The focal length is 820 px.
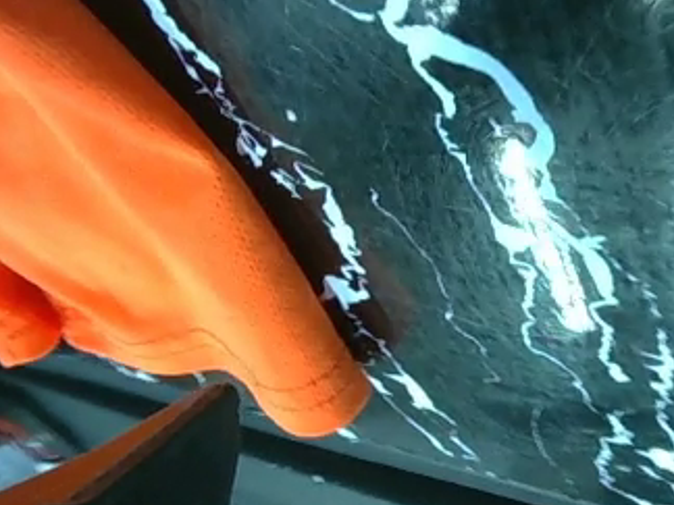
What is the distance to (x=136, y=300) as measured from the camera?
0.223 m

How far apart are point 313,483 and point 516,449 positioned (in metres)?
0.131

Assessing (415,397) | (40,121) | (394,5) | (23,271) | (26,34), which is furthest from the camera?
(23,271)

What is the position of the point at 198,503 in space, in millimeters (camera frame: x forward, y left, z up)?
(129, 21, -39)

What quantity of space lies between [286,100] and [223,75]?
0.012 m

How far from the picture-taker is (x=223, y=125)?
6.25 inches

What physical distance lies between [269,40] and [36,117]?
0.070m

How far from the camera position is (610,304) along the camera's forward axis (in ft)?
0.445

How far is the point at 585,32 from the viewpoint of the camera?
0.322 ft

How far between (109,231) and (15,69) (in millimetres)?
63

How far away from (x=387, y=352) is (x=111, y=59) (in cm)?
9.1

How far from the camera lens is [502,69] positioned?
0.362 ft

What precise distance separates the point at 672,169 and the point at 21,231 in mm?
163

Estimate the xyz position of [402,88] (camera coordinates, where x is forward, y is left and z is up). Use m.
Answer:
(0.124, -0.010, 0.025)

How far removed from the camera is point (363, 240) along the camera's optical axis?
0.163 meters

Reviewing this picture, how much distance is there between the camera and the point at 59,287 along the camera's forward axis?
23.2cm

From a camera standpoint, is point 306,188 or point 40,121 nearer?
point 306,188

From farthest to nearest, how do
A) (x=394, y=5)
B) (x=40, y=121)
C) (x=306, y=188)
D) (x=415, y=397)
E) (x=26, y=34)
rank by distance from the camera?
(x=415, y=397) > (x=40, y=121) > (x=306, y=188) > (x=26, y=34) > (x=394, y=5)

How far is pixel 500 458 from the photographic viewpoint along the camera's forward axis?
8.32 inches

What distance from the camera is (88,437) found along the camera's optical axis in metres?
0.465

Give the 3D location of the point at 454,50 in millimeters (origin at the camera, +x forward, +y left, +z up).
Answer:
(112, -16, 28)

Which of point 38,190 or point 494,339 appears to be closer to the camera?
point 494,339

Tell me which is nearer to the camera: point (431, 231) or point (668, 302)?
point (668, 302)
